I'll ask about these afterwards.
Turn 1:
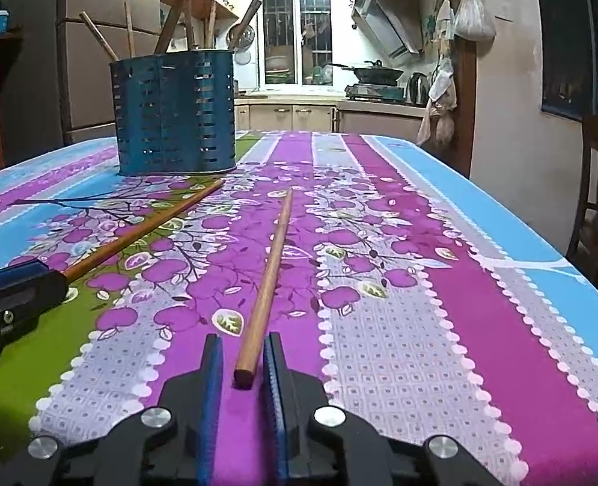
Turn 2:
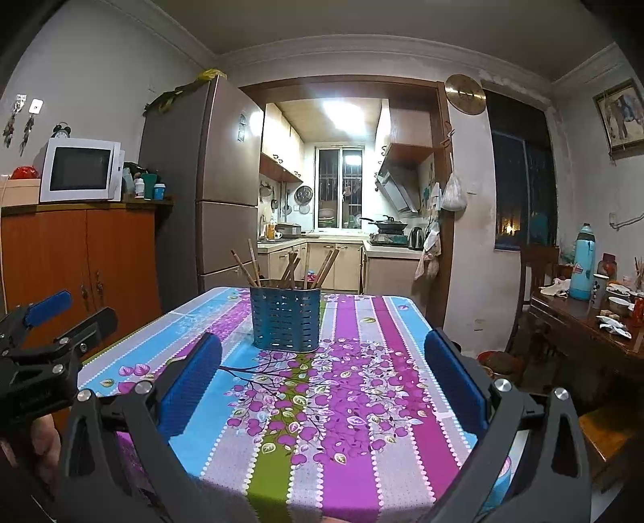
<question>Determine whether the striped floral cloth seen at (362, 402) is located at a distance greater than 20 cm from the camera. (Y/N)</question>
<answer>Y</answer>
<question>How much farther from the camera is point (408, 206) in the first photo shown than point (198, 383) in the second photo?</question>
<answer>22.3 cm</answer>
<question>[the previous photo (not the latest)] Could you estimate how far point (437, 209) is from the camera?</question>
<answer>31.1 cm</answer>
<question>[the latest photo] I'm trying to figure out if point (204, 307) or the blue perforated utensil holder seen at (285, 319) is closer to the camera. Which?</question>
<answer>the blue perforated utensil holder seen at (285, 319)</answer>
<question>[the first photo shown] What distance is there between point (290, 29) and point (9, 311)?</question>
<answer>390.0 cm</answer>
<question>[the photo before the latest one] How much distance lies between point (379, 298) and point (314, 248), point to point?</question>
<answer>6.2 cm</answer>
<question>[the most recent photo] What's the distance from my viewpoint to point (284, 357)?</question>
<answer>47.9 cm</answer>
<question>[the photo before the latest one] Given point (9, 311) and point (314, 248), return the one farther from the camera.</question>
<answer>point (314, 248)</answer>
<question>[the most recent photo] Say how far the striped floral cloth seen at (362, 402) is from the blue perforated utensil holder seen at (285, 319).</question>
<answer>22.9 cm</answer>
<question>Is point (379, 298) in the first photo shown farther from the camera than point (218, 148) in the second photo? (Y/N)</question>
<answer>N</answer>
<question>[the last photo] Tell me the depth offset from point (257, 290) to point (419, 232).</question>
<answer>160.7 cm</answer>
